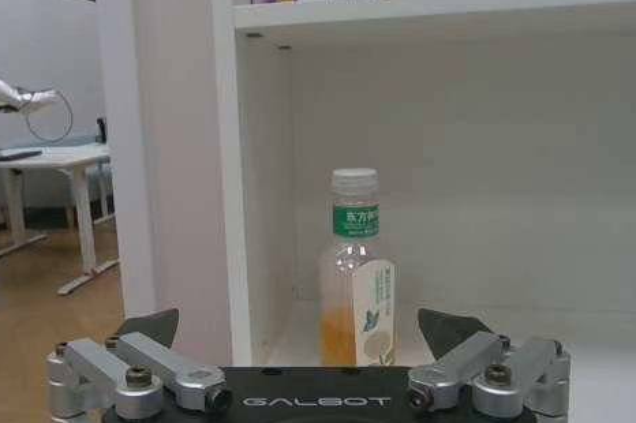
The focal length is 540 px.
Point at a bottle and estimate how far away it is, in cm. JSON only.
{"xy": [356, 277], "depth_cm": 46.0}
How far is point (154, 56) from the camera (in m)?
0.721
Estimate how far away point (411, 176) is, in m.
0.665
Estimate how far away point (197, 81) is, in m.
0.714
